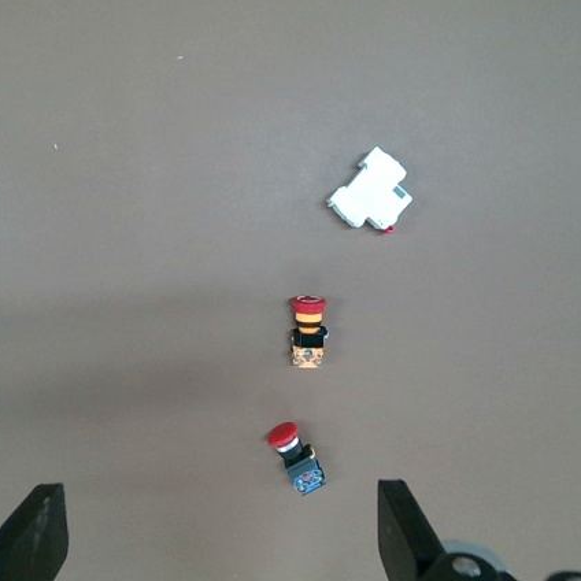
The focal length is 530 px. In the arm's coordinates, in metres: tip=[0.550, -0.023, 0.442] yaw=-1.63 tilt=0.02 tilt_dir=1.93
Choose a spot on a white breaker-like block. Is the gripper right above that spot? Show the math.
White breaker-like block: at (373, 199)
Going straight down, the gripper lands at: (251, 301)
Error right in the picture ~ 0.131 m
Error up in the picture ~ 0.111 m
Picture right, in the arm's axes = (cos(yaw), sin(yaw)) = (cos(-1.63), sin(-1.63)) = (-0.059, -0.998)
Picture up, in the arm's axes = (-sin(yaw), cos(yaw)) = (0.998, -0.059)
Move = error right * picture right + error up * picture up = 0.131 * (-0.059, -0.998) + 0.111 * (0.998, -0.059) = (0.103, -0.137) m
Goal = tip + move = (0.550, -0.023) + (0.103, -0.137) = (0.653, -0.160) m
Length of the move = sqrt(0.103**2 + (-0.137)**2) = 0.171 m
Lined up (within 0.02 m)? 0.171 >= 0.02, so no
